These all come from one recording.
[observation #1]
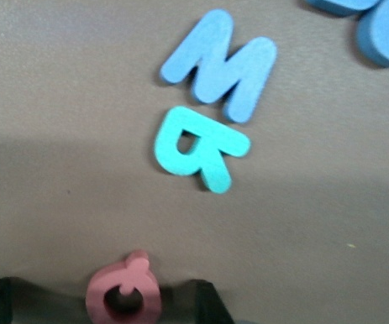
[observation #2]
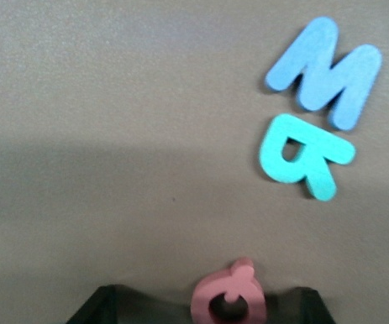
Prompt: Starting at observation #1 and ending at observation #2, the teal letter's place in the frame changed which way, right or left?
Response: right

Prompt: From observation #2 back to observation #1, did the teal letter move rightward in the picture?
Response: no

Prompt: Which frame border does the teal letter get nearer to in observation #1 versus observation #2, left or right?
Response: left

